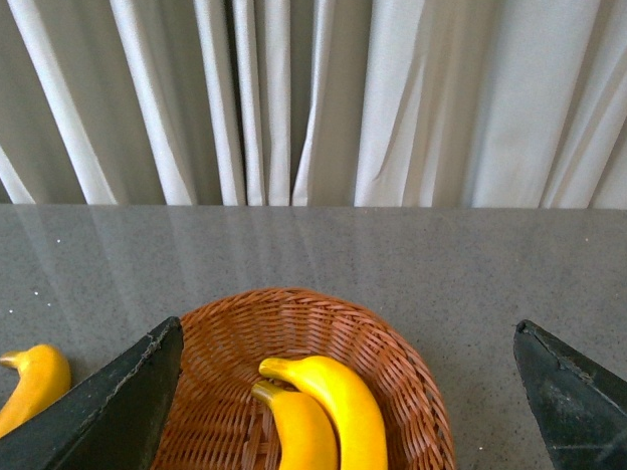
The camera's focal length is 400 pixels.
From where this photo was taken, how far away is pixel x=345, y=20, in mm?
Around 499 mm.

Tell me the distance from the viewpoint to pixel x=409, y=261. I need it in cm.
52 cm, roughly.

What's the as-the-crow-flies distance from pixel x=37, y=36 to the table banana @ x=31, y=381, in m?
roughly 0.44 m

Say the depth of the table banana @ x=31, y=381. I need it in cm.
Depth: 33 cm.

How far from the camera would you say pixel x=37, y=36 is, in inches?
About 20 in from the camera.

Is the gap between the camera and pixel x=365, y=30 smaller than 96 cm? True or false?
True.

